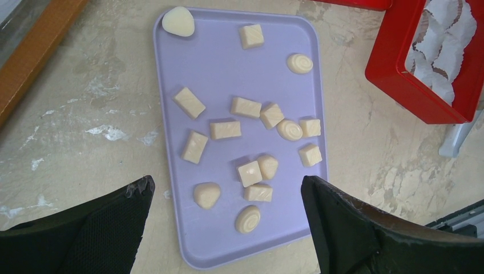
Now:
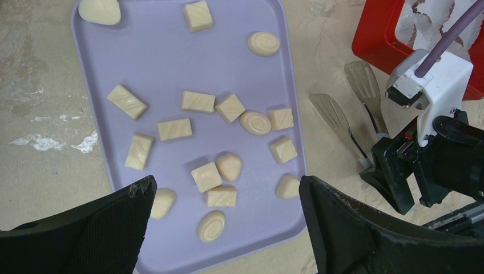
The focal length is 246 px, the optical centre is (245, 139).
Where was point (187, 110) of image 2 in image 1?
[236, 114]
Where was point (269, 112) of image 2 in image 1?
[301, 122]
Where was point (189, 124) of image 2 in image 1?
[239, 126]
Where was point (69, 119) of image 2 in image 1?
[137, 114]
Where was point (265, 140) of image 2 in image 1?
[295, 145]
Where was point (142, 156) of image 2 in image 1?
[199, 151]
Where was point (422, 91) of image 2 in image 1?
moved
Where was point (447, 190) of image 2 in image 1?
moved
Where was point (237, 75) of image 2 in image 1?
[277, 88]
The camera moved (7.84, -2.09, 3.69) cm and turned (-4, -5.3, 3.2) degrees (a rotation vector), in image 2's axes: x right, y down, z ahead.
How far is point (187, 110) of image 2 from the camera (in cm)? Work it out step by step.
In image 1: (236, 114)
Lens distortion: small
Corrected for the turn = (236, 114) rotated by (4, 5.3, -3.2) degrees = (257, 96)
Disparity in x = 257 - 187 = 70 px
Pixels from centre = 257 - 245 = 12 px
Depth = (focal length * move right - pixels from centre * move ahead) / disparity = (246 * 7.84 - 12 * 3.69) / 70 = (1928.64 - 44.28) / 70 = 1884.36 / 70 = 26.9 cm
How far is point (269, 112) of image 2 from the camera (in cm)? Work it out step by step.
In image 1: (301, 122)
Lens distortion: small
Corrected for the turn = (301, 122) rotated by (4, 5.3, -3.2) degrees = (324, 100)
Disparity in x = 324 - 269 = 55 px
Pixels from centre = 324 - 245 = 79 px
Depth = (focal length * move right - pixels from centre * move ahead) / disparity = (246 * 7.84 - 79 * 3.69) / 55 = (1928.64 - 291.51) / 55 = 1637.13 / 55 = 29.8 cm
